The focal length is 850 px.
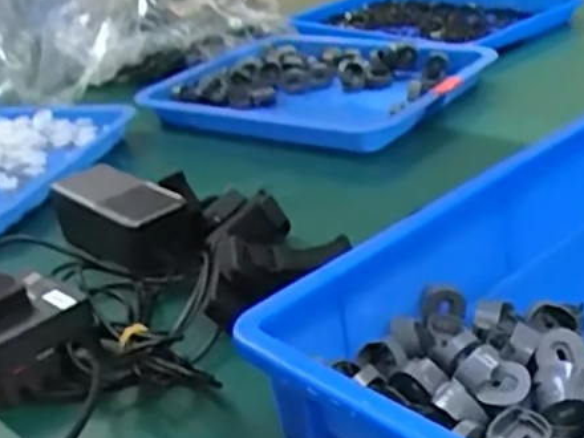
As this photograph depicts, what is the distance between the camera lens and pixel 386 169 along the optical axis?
772 mm

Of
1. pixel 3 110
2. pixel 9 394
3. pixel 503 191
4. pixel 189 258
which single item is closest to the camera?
pixel 9 394

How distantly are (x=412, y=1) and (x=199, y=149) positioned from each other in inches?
20.30

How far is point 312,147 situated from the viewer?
2.638ft

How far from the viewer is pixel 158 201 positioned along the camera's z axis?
610 mm

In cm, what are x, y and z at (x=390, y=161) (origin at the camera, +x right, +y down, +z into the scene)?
(9.1, -5.3, 78.1)

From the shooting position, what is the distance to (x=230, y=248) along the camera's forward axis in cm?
54.6

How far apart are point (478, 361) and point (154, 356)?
170 millimetres

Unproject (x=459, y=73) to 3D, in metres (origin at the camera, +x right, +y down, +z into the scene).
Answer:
(0.169, -0.146, 0.863)

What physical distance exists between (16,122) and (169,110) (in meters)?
0.151

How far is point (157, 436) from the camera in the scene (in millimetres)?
461

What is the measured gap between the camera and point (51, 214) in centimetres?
71.7

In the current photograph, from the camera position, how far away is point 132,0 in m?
1.017

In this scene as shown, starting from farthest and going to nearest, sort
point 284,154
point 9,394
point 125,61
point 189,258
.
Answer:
point 125,61, point 284,154, point 189,258, point 9,394

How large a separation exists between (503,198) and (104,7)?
635mm

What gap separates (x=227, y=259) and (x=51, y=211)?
242 millimetres

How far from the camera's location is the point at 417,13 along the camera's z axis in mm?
1173

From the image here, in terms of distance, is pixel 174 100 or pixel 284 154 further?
pixel 174 100

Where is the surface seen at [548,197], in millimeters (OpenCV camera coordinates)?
(171, -14, 565)

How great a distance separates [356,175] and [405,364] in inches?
13.75

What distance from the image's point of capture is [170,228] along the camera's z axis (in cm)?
59.9

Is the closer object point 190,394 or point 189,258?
point 190,394

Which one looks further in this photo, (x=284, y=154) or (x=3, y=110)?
(x=3, y=110)
